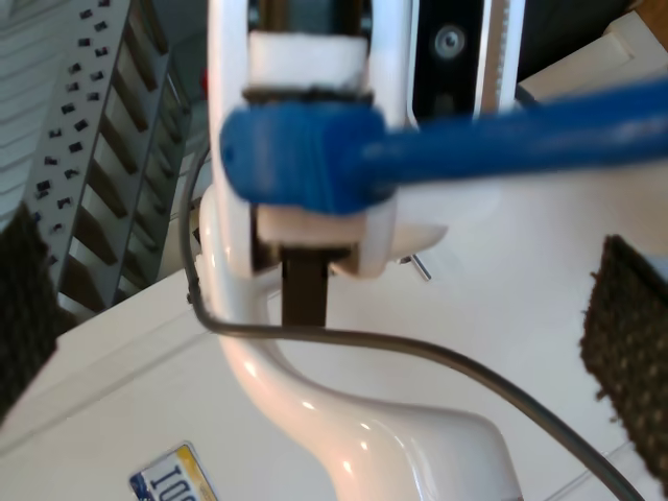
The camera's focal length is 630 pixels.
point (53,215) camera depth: 11 ft
